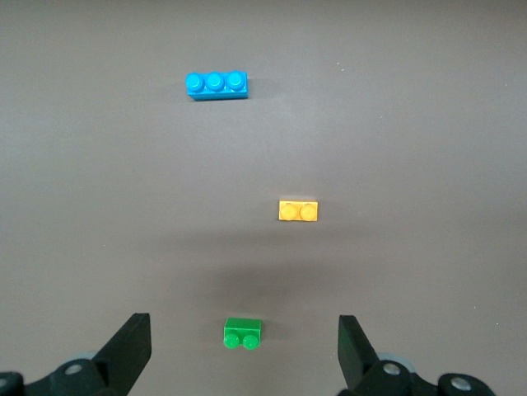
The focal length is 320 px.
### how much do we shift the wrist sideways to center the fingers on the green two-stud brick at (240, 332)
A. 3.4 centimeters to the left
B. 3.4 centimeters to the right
A. 3.4 centimeters to the left

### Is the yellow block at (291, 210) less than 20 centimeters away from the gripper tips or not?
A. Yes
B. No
B. No

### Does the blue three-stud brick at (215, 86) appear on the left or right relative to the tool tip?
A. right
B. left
B. left

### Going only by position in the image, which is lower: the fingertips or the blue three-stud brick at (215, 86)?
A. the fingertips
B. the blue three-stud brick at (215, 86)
A. the fingertips

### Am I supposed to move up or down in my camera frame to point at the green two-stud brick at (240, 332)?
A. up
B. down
B. down

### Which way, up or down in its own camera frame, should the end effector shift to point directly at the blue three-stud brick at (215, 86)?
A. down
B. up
B. up

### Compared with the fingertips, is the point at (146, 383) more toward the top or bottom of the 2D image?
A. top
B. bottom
B. bottom

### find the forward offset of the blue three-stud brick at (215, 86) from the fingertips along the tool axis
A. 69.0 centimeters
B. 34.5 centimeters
B. 34.5 centimeters

